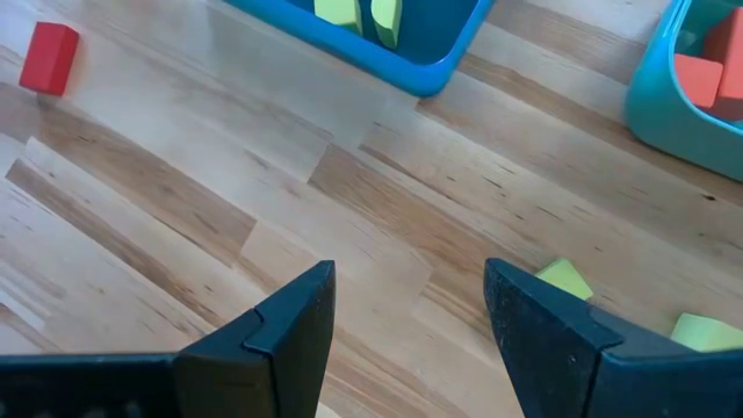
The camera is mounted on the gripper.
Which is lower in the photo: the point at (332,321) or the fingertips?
the point at (332,321)
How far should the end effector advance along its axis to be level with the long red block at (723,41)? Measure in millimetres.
167
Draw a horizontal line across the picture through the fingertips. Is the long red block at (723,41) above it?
yes
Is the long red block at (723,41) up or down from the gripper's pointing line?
up
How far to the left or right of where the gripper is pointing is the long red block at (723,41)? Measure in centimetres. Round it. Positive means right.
+21
